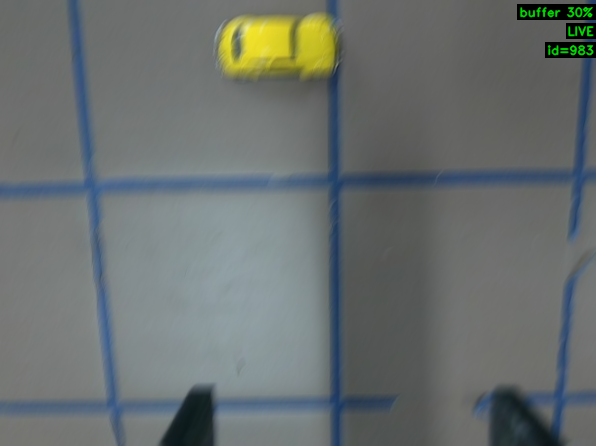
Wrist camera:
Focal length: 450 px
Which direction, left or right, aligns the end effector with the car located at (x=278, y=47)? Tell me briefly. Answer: Left, judging by the image.
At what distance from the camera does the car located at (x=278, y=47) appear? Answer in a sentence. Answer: The depth is 15.7 inches.
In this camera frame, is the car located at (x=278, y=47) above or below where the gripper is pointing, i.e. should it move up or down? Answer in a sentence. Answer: Camera frame says up.
